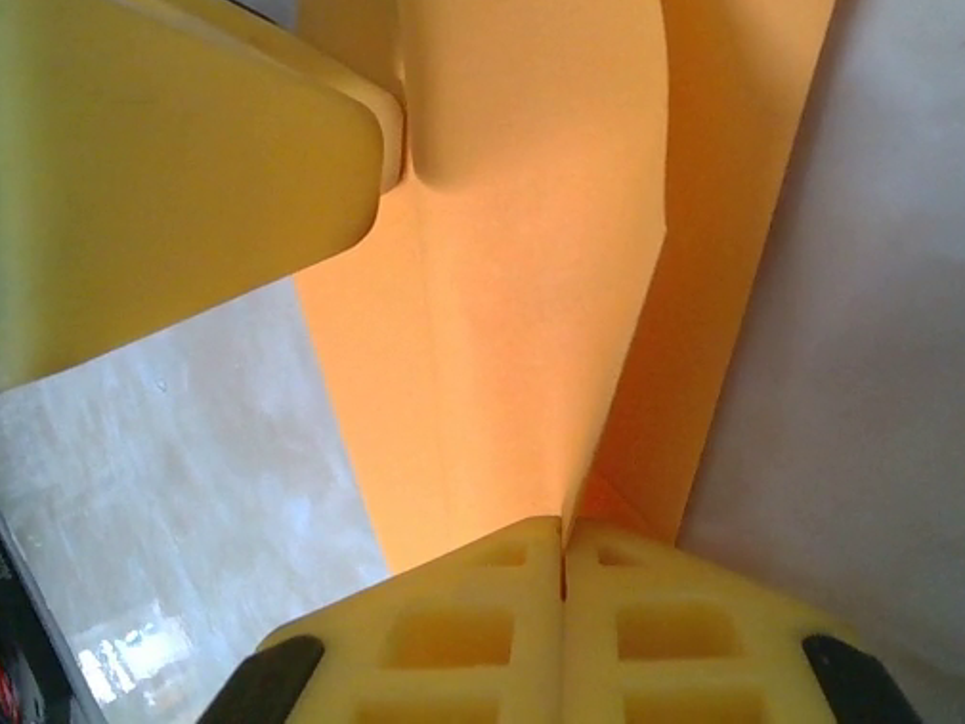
what's the in-plane offset to the paper seen at (x=474, y=331) from the tool tip's line
Reply in plain English.

Shift it 1 cm to the left and 2 cm up.

